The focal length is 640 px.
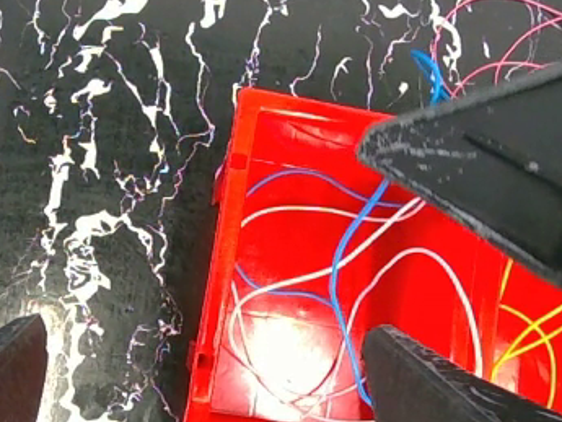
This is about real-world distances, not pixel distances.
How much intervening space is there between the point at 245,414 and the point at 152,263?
9.7 cm

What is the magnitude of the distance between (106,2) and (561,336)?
32.5 centimetres

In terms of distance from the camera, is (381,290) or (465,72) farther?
(465,72)

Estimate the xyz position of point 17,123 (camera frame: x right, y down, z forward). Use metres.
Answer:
(-0.147, -0.049, 0.345)

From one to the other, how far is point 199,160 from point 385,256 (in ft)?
0.389

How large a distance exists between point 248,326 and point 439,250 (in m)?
0.108

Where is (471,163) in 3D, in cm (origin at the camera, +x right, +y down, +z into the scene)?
(5.7, -1.4, 20.0)

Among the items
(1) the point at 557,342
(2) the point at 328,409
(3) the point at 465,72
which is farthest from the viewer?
(3) the point at 465,72

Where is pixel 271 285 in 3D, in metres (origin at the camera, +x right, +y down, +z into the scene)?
(-0.006, 0.042, 0.352)

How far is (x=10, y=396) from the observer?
114mm

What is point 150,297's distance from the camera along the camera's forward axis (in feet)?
1.121

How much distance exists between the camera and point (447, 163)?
0.204 metres

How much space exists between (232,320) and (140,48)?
0.538ft

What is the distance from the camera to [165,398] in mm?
333

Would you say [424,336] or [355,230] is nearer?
[424,336]

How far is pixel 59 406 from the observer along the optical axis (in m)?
0.322

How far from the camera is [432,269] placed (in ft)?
1.047

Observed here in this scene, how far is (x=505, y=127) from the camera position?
0.637 ft

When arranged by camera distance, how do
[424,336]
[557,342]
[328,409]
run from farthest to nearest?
[557,342]
[328,409]
[424,336]

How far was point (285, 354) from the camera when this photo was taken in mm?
348

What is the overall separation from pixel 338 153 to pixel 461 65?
120 millimetres

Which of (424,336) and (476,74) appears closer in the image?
(424,336)

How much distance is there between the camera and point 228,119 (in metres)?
0.369
